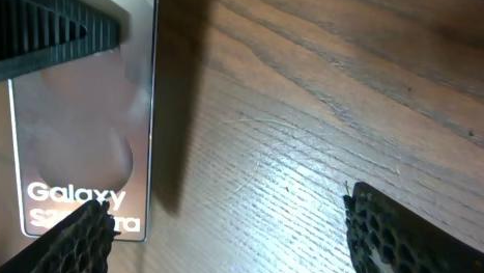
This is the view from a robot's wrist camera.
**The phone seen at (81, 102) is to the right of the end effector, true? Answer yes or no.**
no

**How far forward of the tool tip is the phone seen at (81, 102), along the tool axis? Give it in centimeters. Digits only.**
9

